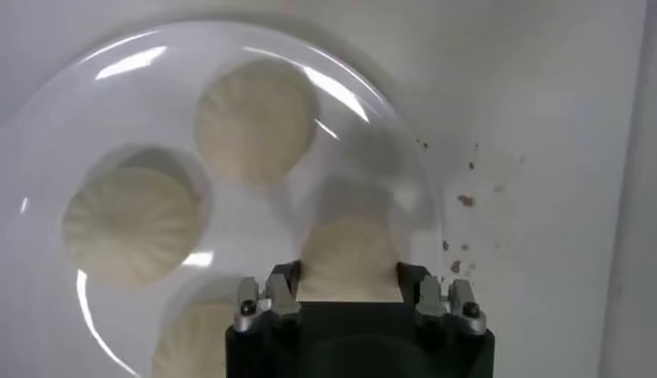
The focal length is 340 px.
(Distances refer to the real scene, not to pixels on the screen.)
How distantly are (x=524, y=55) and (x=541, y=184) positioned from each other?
4.37 inches

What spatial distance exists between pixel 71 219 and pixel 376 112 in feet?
0.711

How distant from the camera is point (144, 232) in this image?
22.0cm

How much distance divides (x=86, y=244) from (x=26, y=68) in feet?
0.443

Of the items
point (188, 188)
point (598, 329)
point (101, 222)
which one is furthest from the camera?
point (598, 329)

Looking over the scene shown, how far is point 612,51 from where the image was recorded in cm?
29.6

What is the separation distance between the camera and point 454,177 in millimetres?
280

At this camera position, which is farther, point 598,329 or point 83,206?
point 598,329

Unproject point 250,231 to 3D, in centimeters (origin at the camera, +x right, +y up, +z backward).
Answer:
(-6.2, -3.1, -25.5)

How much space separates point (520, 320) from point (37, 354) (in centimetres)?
36.8

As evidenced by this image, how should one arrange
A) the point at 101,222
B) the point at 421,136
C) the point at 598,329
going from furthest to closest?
the point at 598,329
the point at 421,136
the point at 101,222

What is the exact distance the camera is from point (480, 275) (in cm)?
28.5

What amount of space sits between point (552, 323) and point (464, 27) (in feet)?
0.875

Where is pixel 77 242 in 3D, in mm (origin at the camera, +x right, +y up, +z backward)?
(-164, -34, -214)

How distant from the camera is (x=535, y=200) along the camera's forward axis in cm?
28.9

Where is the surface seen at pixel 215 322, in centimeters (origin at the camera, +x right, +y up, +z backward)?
(-9.0, -10.1, -25.7)

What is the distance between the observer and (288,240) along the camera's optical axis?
25.9cm

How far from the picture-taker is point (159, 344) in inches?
9.28

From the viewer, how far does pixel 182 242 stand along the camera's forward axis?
0.765 feet

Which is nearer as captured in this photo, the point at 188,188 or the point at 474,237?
the point at 188,188

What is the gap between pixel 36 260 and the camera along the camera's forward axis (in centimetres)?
22.6

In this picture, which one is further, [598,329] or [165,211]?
[598,329]

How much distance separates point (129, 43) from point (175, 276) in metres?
0.164
